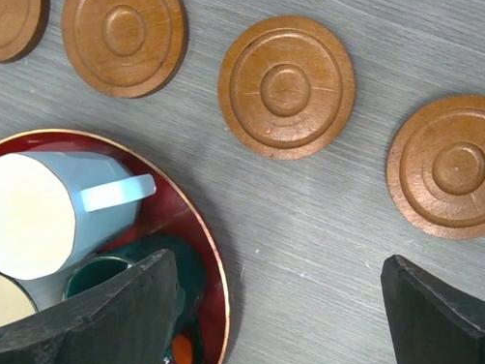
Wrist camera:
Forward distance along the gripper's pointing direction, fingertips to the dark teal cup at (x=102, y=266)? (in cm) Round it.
9 centimeters
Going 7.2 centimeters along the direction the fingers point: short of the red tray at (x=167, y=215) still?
yes
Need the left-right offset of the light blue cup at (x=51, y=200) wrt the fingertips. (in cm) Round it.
15 centimeters left
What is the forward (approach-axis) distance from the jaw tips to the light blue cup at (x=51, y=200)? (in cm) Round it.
9 centimeters
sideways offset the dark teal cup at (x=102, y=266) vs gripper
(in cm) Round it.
13 centimeters left
